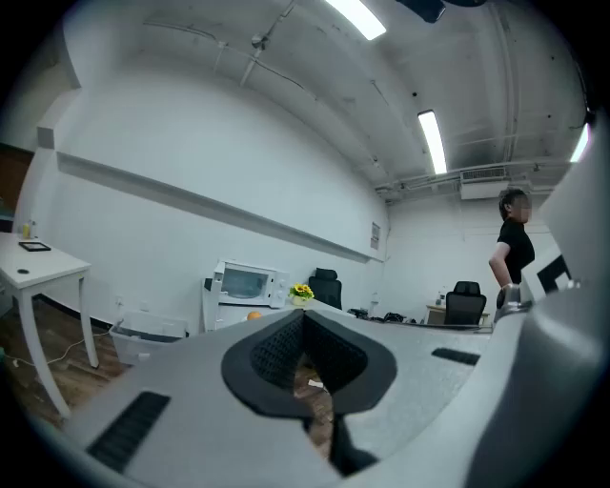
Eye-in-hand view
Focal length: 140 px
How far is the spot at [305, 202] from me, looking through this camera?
1.82 meters

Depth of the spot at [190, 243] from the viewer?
1.15 meters

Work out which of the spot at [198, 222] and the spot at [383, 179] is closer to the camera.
The spot at [198, 222]

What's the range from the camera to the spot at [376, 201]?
3.17 meters

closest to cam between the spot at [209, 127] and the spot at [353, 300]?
The spot at [209, 127]

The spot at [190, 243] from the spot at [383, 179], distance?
3.55 meters

